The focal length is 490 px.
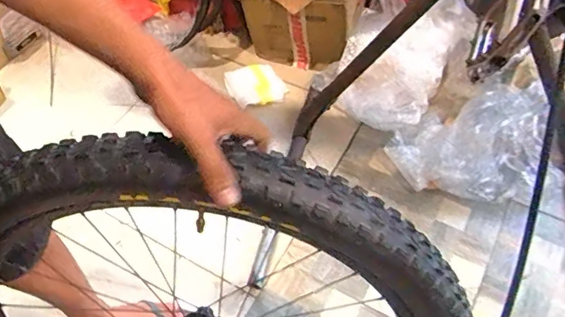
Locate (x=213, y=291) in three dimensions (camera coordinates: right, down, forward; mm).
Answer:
(-152, 292, 1067)

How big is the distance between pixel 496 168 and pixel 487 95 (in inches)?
7.54

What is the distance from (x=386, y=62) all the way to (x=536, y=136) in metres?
0.424

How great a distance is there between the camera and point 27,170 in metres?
0.457

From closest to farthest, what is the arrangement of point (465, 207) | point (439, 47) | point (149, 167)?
point (149, 167)
point (465, 207)
point (439, 47)

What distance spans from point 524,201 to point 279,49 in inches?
30.24

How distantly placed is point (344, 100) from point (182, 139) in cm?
98.8

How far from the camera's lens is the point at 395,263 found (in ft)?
1.571

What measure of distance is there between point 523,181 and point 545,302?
282 mm

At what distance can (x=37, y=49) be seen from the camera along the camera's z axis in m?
1.529

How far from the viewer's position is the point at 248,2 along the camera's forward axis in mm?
1414

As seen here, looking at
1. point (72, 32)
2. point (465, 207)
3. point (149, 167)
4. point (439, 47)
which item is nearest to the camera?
point (72, 32)

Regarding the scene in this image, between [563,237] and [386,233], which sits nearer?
[386,233]

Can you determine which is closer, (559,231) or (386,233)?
(386,233)

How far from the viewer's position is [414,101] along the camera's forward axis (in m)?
1.316

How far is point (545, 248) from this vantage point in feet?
3.639

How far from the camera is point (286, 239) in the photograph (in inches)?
43.84

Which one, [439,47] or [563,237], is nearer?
[563,237]

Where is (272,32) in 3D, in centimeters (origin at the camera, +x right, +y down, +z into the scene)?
(-3.0, -36.6, 143.2)

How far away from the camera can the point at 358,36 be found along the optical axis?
1.362 metres

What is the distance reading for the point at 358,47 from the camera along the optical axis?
1.364 m

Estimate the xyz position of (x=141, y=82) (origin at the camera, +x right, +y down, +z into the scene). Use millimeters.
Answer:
(-115, -62, 396)

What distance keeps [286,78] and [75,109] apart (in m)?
0.664
